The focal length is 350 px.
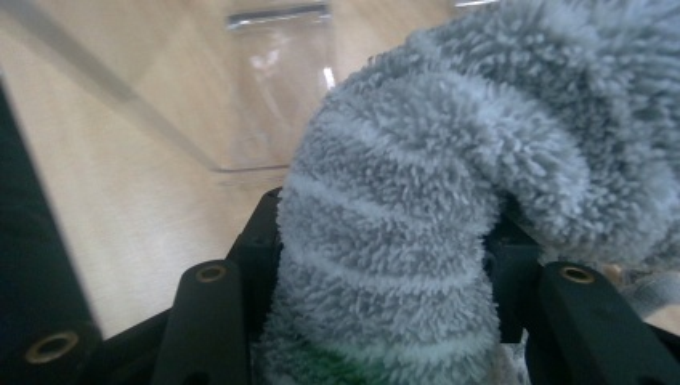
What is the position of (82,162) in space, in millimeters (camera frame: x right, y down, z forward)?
(-109, -12, 147)

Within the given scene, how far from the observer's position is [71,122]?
0.502 ft

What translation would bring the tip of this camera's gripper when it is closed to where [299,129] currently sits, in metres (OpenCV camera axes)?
(-0.025, -0.033, 0.032)

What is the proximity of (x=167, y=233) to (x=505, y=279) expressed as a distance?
12.0cm

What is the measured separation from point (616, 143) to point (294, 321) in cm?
7.0

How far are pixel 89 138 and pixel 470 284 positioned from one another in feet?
0.534

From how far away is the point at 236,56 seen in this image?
15.6 centimetres

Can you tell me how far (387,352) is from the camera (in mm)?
65

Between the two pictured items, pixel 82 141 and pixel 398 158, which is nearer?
pixel 398 158

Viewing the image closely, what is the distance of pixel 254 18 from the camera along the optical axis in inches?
6.35

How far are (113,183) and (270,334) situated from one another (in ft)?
0.364

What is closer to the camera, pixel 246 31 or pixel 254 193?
pixel 254 193

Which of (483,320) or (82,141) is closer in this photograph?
(483,320)

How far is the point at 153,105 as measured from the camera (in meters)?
0.152

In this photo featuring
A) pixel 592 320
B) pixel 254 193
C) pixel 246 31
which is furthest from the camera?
pixel 246 31

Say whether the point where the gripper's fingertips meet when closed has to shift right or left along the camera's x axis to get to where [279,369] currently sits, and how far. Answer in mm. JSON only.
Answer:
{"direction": "left", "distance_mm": 21}

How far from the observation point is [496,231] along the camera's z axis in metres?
0.076

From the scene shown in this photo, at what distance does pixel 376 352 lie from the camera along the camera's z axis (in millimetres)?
65

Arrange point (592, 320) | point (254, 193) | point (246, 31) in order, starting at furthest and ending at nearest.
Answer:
point (246, 31) → point (254, 193) → point (592, 320)

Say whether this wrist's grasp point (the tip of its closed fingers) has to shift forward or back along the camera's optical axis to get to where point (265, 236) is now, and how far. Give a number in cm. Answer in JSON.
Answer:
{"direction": "back", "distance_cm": 3.4}

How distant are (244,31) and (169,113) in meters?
0.051

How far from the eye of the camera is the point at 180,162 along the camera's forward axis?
5.66 inches

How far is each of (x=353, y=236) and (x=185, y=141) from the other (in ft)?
0.352

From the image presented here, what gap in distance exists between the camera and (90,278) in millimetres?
133

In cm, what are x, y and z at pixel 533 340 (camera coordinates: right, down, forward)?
(3.9, 3.0, 6.9)

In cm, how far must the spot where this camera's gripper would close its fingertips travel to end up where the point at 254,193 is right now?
5.0

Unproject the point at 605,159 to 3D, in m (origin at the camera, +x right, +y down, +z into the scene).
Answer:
(0.049, -0.006, 0.064)
